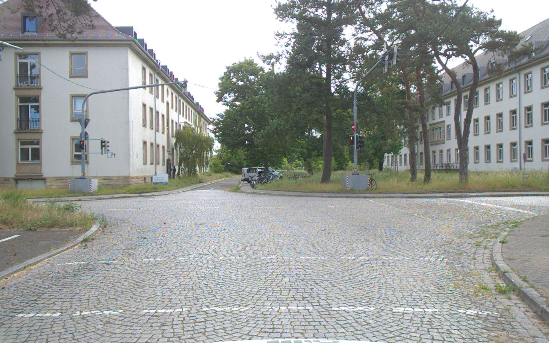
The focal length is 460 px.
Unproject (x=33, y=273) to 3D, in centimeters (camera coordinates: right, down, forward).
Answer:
(-405, 165, 759)

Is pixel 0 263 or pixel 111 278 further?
pixel 0 263

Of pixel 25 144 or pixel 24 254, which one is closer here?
pixel 24 254

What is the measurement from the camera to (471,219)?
579 inches

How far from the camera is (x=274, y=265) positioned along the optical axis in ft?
24.4

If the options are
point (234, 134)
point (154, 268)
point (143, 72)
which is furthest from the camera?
point (234, 134)

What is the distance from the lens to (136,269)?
24.1ft

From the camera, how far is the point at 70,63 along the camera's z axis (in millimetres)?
39251

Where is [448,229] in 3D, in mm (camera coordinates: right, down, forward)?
(4393, 1504, 11971)

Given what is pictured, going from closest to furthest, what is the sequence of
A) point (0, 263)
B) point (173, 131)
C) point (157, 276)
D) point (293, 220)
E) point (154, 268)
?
point (157, 276), point (154, 268), point (0, 263), point (293, 220), point (173, 131)

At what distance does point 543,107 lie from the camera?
47240 mm

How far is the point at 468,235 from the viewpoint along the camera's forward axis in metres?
11.0

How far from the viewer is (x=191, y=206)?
2017cm

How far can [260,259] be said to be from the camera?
792 centimetres

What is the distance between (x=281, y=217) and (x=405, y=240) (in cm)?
589

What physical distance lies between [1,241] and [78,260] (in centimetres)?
298

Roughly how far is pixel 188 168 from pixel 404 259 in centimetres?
5391

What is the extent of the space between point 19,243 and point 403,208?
43.4 ft

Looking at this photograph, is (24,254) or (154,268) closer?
(154,268)

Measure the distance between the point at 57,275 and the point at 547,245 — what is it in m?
8.88

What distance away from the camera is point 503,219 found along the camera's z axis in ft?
48.3

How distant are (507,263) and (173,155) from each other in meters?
55.7

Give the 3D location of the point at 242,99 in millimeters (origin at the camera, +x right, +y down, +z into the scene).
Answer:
(-4001, -7206, 50647)
